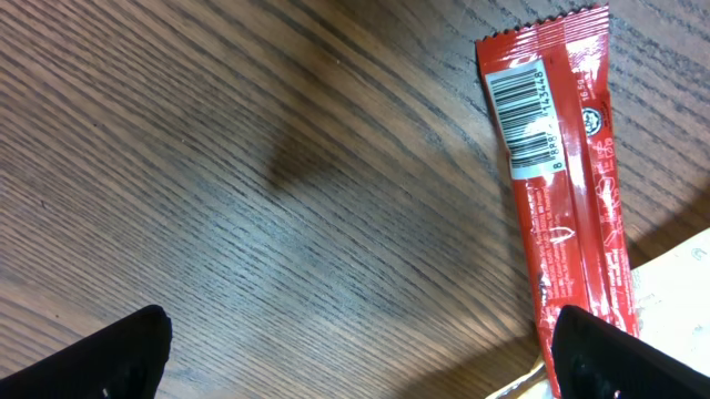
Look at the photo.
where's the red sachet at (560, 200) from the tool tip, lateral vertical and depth Right: 6.5 cm, up: 2.2 cm, forward: 3.1 cm
